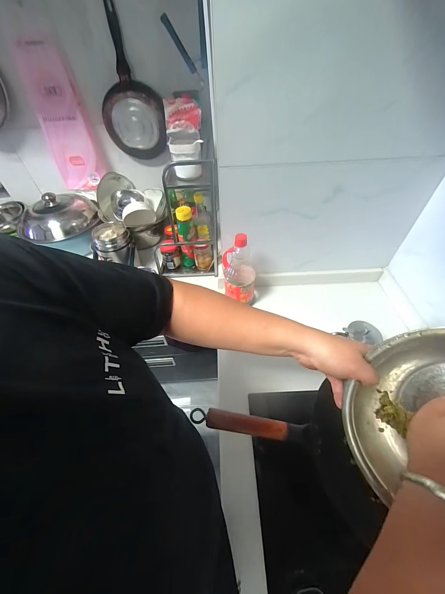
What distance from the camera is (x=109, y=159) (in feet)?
3.58

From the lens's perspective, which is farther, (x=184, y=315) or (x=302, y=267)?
(x=302, y=267)

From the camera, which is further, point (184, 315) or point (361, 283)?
point (361, 283)

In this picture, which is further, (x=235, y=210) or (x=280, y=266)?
(x=280, y=266)

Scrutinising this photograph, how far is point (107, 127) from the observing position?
3.343ft

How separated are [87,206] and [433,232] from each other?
1307mm

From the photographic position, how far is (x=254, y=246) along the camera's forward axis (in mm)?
814

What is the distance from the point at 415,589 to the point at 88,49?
1514 mm

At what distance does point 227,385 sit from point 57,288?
0.59 m

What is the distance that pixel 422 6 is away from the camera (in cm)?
48.7

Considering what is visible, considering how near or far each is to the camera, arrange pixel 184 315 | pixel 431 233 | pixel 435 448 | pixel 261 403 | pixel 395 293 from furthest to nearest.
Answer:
pixel 395 293
pixel 431 233
pixel 261 403
pixel 184 315
pixel 435 448

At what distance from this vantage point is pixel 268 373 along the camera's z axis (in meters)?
0.70

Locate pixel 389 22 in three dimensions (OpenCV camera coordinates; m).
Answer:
(0.353, -0.581, 0.510)

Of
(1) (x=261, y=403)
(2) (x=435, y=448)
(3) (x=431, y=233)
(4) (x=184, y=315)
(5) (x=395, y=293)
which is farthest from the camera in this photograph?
(5) (x=395, y=293)

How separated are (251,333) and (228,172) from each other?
48.0 cm

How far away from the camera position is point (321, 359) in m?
0.32

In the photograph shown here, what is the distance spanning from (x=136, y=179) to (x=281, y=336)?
116.3 centimetres

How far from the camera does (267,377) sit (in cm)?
69.8

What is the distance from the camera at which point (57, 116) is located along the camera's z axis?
3.153ft

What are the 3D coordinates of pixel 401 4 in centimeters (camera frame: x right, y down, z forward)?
(36.0, -58.7, 48.4)

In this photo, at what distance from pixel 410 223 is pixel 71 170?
4.376 feet

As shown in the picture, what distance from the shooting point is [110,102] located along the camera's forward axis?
972mm

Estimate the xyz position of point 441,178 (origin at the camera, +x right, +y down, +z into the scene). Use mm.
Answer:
(578, -312, 636)
